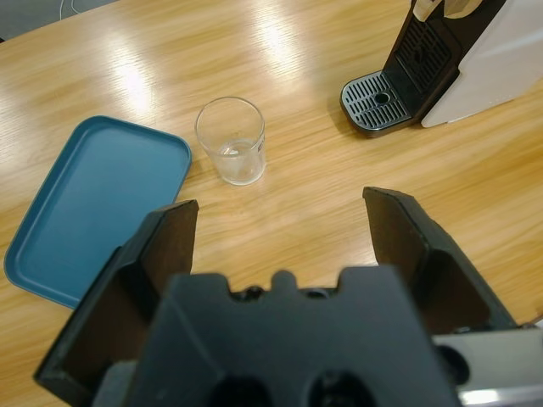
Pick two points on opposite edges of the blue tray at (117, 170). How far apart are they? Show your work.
Actual span ~ 24.3 cm
Edge pixels: (48, 298), (145, 128)
Apparent span = sqrt((145 - 48)**2 + (298 - 128)**2) = 196 px
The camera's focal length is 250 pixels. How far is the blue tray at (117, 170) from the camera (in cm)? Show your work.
Distance = focal length * actual span / apparent span = 250 * 24.3 / 196 = 31.0 cm
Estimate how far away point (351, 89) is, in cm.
34.1
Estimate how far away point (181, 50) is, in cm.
38.9
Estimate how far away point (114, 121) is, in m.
0.348
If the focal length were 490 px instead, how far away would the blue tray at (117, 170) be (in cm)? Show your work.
Distance = focal length * actual span / apparent span = 490 * 24.3 / 196 = 60.8 cm
